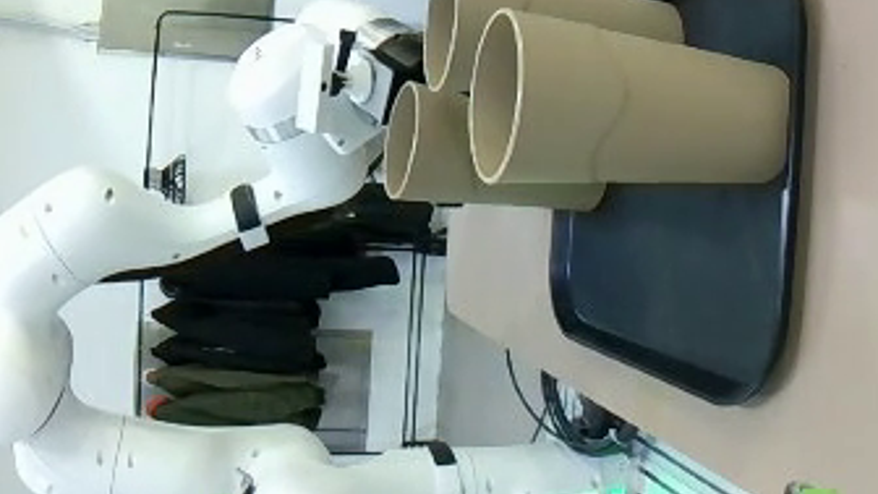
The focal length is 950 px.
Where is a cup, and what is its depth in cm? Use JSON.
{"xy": [576, 100], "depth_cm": 43.2}
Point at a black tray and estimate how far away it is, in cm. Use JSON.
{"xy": [675, 275], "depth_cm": 60.8}
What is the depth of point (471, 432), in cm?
400.7
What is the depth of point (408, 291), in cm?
427.2
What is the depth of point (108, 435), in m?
0.88
